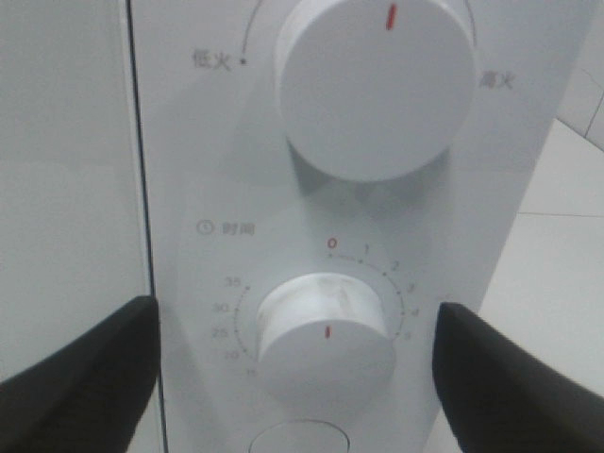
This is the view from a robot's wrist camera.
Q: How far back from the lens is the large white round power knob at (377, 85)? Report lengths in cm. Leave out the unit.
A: 8
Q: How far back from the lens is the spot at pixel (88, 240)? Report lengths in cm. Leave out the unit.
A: 12
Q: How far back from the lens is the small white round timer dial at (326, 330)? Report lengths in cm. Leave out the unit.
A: 11
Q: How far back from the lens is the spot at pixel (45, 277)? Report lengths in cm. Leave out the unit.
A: 12
